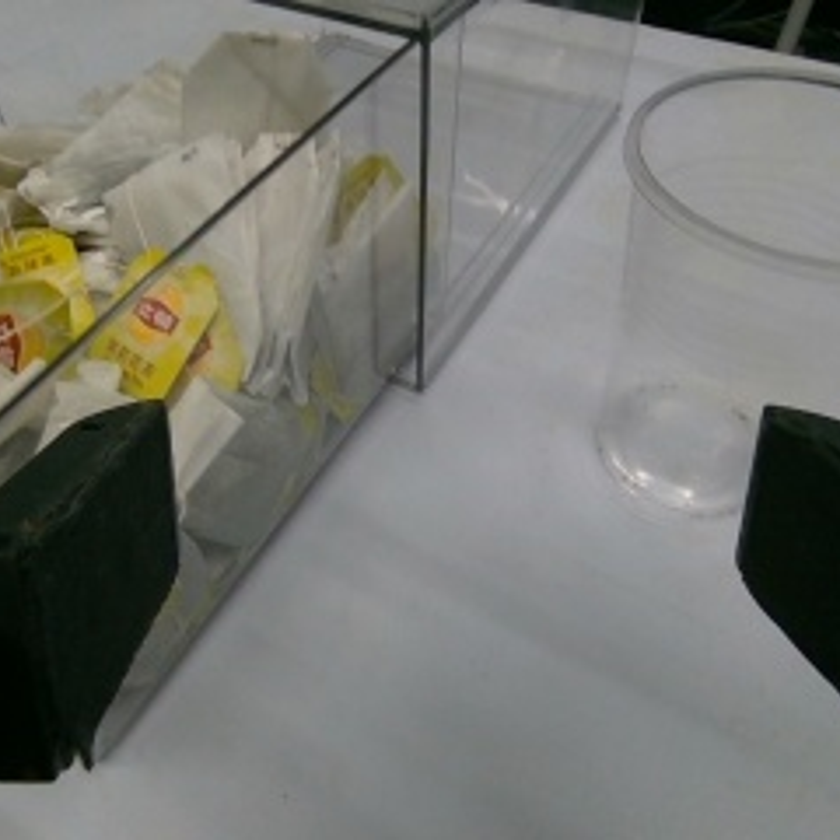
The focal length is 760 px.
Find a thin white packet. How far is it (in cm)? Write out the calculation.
Position in the image: (257, 92)
Opposite edges: (183, 89), (330, 89)
Span in pixels = 330 - 183 = 147 px
True span ≈ 3.7 cm
Depth = focal length · true span / span in pixels = 760 · 3.7 / 147 = 19.1 cm
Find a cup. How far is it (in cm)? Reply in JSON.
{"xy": [820, 197], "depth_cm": 17.6}
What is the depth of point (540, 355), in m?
0.244
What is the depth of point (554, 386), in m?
0.236
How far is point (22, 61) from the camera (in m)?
0.226
